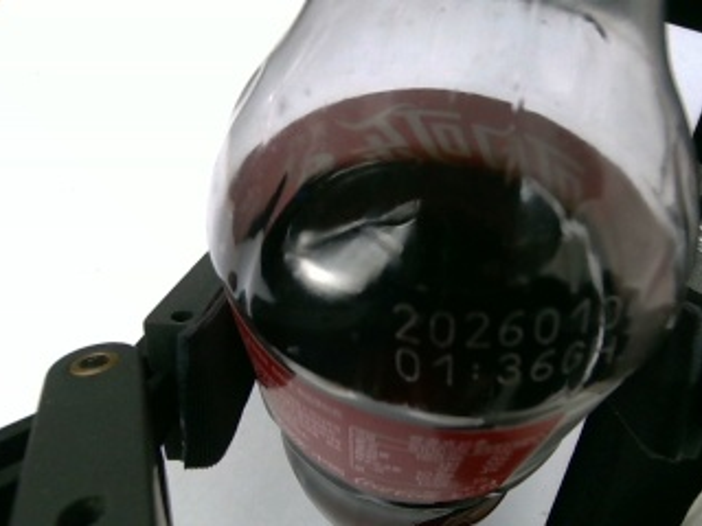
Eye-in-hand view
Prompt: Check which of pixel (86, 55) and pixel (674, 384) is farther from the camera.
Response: pixel (86, 55)

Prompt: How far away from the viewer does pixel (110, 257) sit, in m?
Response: 0.23

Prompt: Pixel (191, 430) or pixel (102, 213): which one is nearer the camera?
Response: pixel (191, 430)

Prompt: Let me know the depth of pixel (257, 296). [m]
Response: 0.07

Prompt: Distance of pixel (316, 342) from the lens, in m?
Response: 0.06

